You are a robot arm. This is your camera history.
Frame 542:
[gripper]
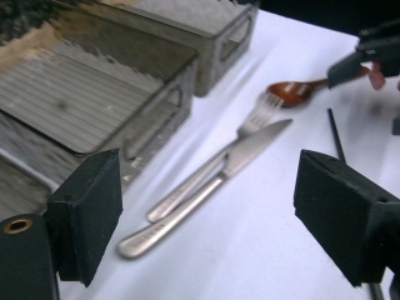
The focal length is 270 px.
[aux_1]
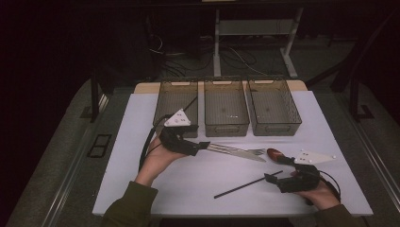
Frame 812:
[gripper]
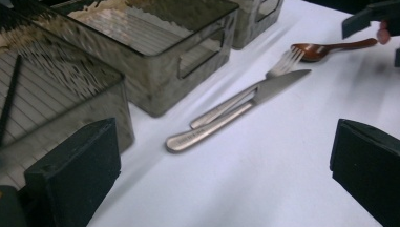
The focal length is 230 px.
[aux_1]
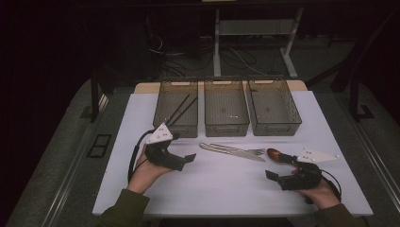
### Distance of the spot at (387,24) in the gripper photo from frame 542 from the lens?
278 millimetres

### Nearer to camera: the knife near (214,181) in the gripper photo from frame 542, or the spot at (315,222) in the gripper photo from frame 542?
The spot at (315,222) in the gripper photo from frame 542

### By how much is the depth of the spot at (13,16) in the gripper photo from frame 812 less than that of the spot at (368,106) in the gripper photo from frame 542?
109 millimetres

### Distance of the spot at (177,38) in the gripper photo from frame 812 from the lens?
358 millimetres

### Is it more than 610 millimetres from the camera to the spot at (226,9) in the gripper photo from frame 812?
No

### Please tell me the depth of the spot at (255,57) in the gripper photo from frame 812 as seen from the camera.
336 millimetres

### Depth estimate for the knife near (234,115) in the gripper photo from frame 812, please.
251 millimetres

